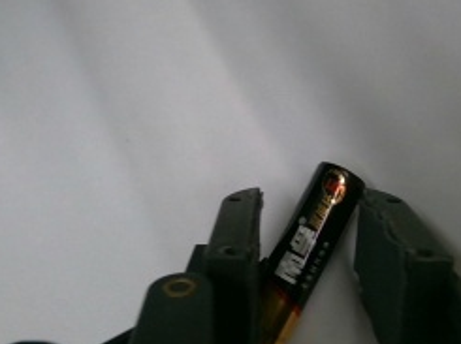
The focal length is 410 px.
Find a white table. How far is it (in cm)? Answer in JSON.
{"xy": [59, 108], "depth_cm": 13.7}
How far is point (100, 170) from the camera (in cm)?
12.9
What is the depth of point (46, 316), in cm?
12.0
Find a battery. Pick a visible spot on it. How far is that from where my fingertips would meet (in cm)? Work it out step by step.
Where the fingertips would meet: at (301, 223), depth: about 11.2 cm
Battery: at (311, 252), depth: about 10.9 cm
Forward = object depth - fingertip depth = 10.9 - 11.2 = -0.3 cm
Right of the fingertips: about 0.3 cm
Down from the fingertips: about 0.8 cm
Straight-line distance = sqrt(forward^2 + right^2 + down^2) = sqrt((-0.3)^2 + 0.3^2 + 0.8^2) = 0.9 cm
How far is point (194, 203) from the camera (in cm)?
12.1
